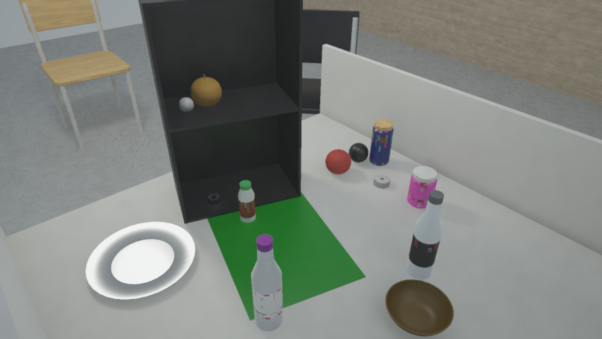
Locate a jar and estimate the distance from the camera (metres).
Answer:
[421, 186], 1.162 metres

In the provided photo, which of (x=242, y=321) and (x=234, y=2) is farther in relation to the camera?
(x=234, y=2)

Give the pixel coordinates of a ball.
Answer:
[358,152]

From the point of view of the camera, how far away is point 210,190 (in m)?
1.261

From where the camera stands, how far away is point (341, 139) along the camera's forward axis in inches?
60.57

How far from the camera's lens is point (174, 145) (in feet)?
3.972

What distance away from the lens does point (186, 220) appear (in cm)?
114.2

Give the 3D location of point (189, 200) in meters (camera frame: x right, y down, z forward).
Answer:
(-0.324, 0.091, 1.217)

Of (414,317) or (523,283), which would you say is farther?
(523,283)

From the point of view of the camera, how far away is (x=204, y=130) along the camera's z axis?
1.222 metres

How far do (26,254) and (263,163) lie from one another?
27.03 inches

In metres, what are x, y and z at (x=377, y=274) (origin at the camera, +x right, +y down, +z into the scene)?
(0.183, 0.252, 1.002)

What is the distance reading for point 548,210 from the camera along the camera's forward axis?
1.136 metres

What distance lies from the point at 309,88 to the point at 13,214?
1.676 m

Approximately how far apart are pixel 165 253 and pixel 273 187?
37.4 cm

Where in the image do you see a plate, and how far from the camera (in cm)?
(140,260), 102.8 cm

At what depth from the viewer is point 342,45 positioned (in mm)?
2326

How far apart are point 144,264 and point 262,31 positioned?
26.46 inches

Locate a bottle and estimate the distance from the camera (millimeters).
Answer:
(246,202), 1113 millimeters

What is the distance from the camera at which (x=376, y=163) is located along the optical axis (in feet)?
4.541

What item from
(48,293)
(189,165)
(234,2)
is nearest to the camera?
(48,293)
